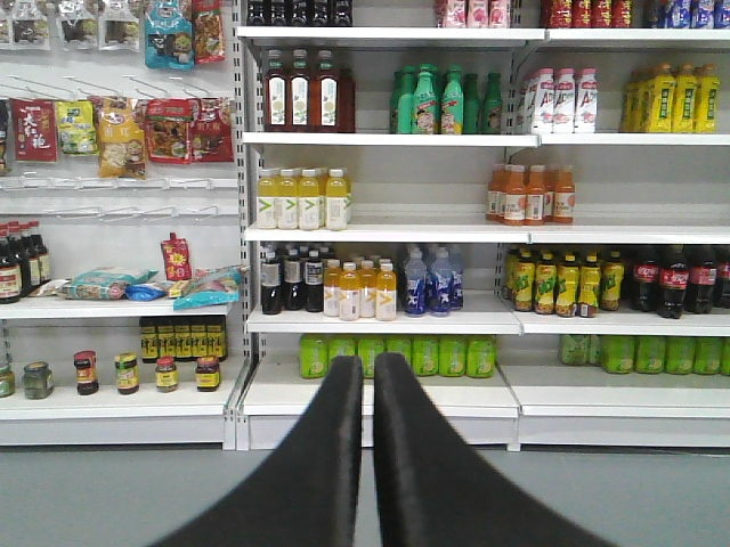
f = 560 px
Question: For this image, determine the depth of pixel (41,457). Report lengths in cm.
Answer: 178.9 cm

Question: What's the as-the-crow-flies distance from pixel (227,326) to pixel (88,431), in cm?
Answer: 54.5 cm

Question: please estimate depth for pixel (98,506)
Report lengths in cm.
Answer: 157.0 cm

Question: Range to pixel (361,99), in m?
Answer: 1.940 m

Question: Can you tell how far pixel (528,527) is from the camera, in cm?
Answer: 6.1 cm

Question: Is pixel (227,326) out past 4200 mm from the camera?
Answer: no

